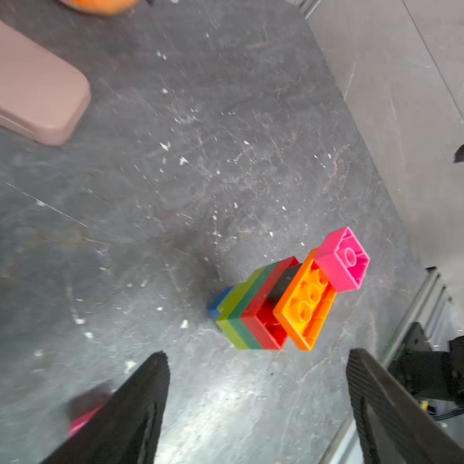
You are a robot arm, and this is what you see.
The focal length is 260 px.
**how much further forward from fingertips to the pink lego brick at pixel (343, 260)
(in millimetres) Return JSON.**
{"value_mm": 88}

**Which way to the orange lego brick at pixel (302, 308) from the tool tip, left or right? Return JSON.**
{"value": "right"}

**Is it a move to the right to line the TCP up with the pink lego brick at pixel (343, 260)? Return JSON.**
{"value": true}

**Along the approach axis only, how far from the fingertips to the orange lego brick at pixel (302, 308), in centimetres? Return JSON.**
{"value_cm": 6.7}

